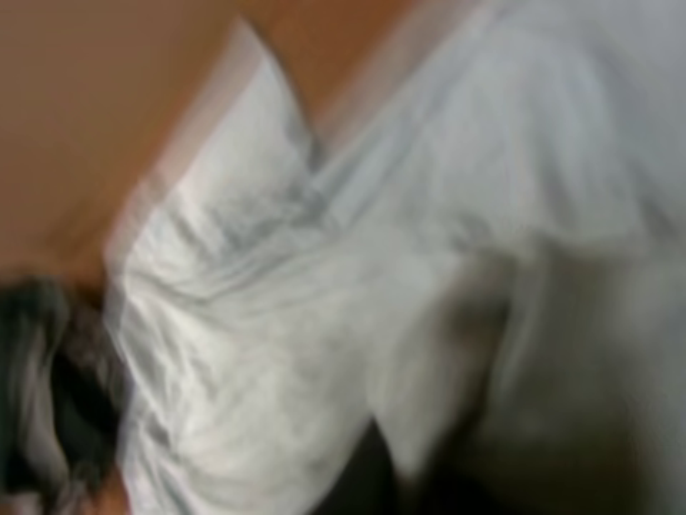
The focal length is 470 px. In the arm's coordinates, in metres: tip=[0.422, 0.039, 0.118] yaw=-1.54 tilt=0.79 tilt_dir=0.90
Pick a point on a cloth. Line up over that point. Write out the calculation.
Cloth: at (635, 129)
Spot straight below the gripper: (597, 349)
Offset right in the picture ≈ 0.017 m
Offset up in the picture ≈ 0.095 m
Picture right, in the arm's axes = (cos(yaw), sin(yaw)) = (cos(-1.54), sin(-1.54)) = (0.031, -1.000)
Picture up, in the arm's axes = (-sin(yaw), cos(yaw)) = (1.000, 0.031)
Move = offset right × picture right + offset up × picture up = 0.017 × (0.031, -1.000) + 0.095 × (1.000, 0.031) = (0.096, -0.014) m
Goal = tip + move = (0.422, 0.039) + (0.096, -0.014) = (0.518, 0.025) m
Length of the move = √(0.096² + (-0.014)²) = 0.097 m
Lined up to begin with (within 0.02 m)? 0.097 ≥ 0.02, so no
